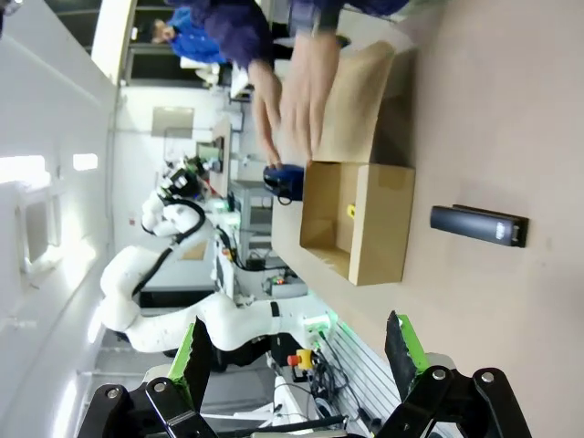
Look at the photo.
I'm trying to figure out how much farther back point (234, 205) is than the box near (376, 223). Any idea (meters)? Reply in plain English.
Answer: by 2.2m
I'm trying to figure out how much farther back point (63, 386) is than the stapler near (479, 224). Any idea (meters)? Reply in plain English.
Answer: by 2.2m
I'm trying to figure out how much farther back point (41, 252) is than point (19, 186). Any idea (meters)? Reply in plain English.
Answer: by 0.4m
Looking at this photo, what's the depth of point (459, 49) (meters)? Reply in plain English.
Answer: Roughly 0.4m.
